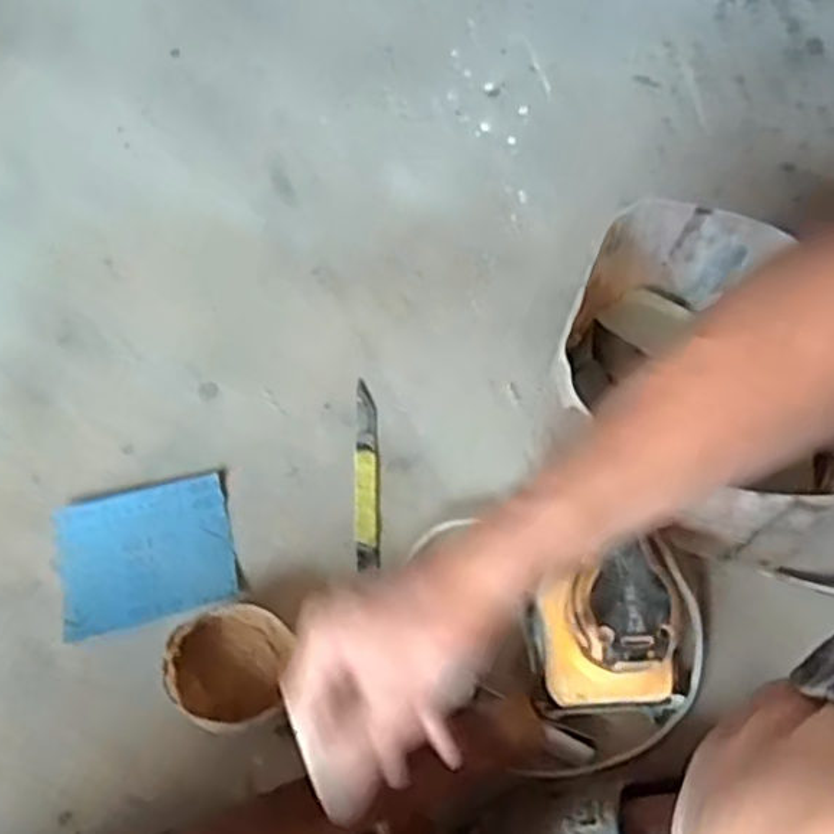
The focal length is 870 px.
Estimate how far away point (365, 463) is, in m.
0.750
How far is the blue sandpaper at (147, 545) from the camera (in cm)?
71.2
